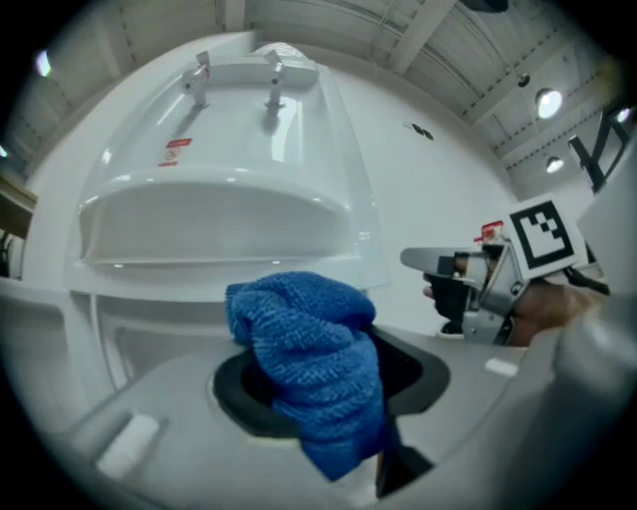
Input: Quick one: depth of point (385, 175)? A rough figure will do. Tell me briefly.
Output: The image puts point (385, 175) at a depth of 528 mm.
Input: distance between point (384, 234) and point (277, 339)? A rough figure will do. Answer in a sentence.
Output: Measured point to point, point (384, 234) and point (277, 339) are 458 mm apart.
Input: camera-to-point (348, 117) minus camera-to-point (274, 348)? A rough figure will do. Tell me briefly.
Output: Depth-wise, point (348, 117) exceeds point (274, 348) by 520 mm.
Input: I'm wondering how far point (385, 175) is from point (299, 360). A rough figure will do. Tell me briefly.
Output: distance from point (299, 360) to point (385, 175) is roughly 644 mm
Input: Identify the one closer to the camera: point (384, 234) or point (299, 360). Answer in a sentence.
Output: Of point (384, 234) and point (299, 360), the shallower in depth is point (299, 360).
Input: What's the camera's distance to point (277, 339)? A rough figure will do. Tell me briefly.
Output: Point (277, 339) lies at roughly 61 mm from the camera.
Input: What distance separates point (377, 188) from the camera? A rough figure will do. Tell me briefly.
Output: From the lens, point (377, 188) is about 492 mm away.
